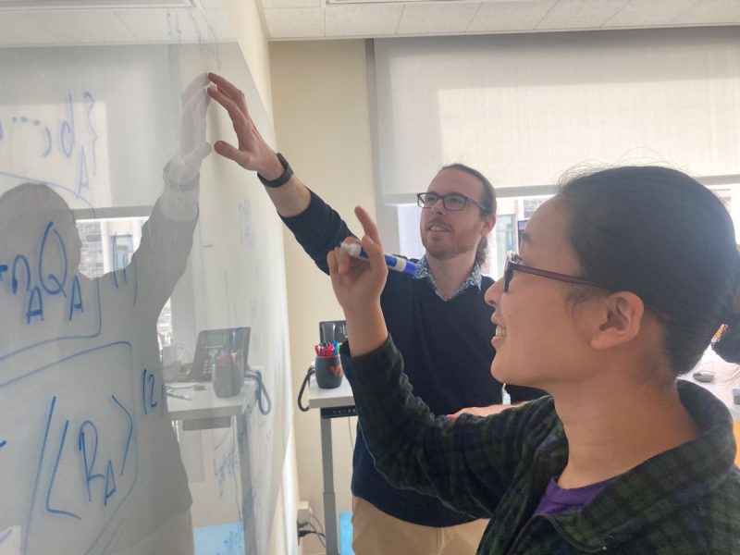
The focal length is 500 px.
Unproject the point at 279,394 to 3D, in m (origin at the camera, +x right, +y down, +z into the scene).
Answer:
(-0.32, 0.41, 1.78)

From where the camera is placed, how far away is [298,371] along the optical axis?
108 inches

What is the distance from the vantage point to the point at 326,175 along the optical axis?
2721mm

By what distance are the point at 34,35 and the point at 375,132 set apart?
2445 mm

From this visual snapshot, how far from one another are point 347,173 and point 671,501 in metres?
2.38

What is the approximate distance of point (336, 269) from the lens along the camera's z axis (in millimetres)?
941

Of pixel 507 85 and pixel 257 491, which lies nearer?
pixel 257 491

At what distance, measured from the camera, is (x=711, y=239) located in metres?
0.60

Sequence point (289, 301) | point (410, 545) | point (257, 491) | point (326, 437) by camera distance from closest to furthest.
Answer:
point (257, 491) < point (410, 545) < point (326, 437) < point (289, 301)

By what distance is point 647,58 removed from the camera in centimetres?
278

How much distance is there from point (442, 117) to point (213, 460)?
7.75 feet

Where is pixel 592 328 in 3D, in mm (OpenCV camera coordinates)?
(290, 67, 655)

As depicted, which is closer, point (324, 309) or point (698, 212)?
point (698, 212)

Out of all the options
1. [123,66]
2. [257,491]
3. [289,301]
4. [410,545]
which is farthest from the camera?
[289,301]

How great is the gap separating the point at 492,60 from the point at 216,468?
8.58 feet

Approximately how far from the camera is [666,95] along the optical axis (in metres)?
2.80

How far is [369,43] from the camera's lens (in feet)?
8.84

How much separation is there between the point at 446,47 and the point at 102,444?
9.00 feet

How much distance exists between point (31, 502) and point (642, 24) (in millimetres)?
3182

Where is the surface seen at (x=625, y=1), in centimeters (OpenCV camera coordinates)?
(119, -129, 234)

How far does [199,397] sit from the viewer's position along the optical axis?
727mm

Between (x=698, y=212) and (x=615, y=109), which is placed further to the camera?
(x=615, y=109)

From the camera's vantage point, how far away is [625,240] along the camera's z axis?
0.61 meters
